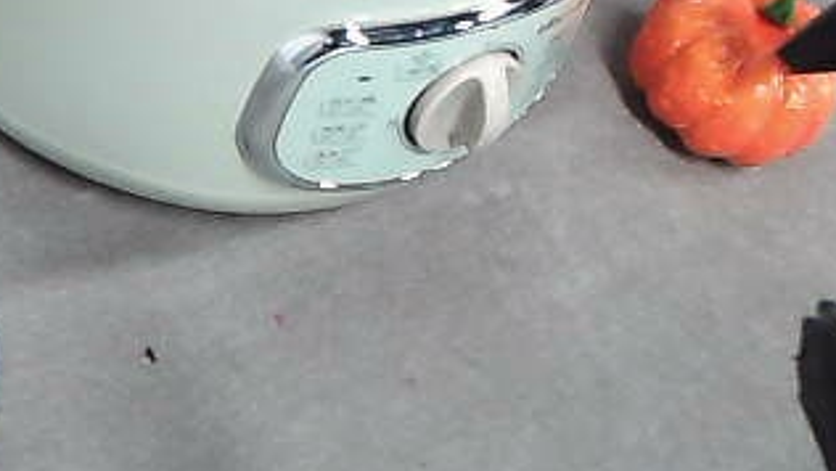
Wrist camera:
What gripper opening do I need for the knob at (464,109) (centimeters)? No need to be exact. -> approximately 3 centimeters
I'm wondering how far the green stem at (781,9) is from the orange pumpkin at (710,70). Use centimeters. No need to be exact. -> approximately 4 centimeters
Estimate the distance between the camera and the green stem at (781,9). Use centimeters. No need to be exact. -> approximately 48 centimeters
